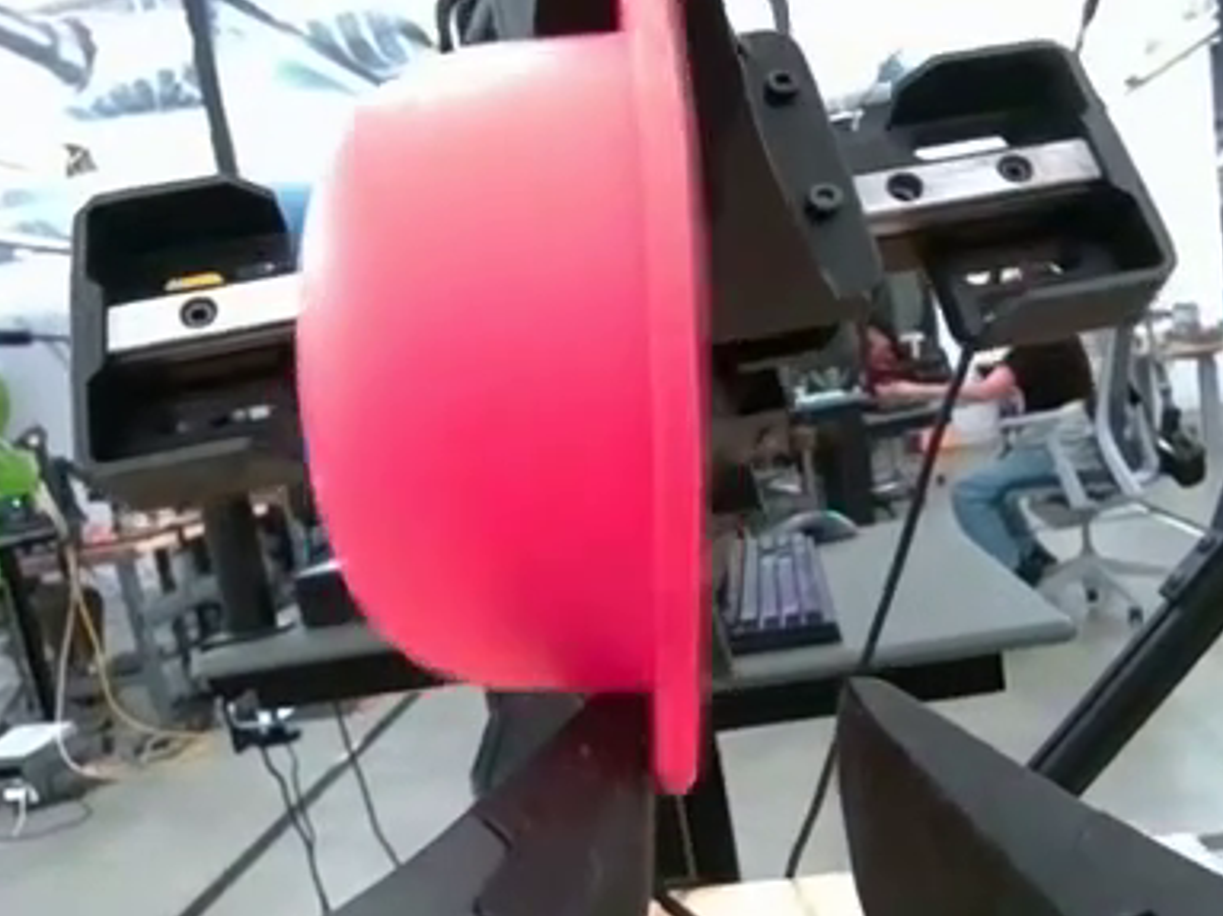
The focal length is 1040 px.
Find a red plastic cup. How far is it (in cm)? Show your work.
Position in the image: (502, 250)
Edges: (301, 389), (704, 383)
Size in pixels = sqrt((704 - 301)**2 + (389 - 383)**2) = 403 px
True size ~ 3.6 cm
Distance = focal length * true size / size in pixels = 1040 * 3.6 / 403 = 9.3 cm
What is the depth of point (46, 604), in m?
4.581
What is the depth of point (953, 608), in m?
0.979
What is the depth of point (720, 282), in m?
0.150
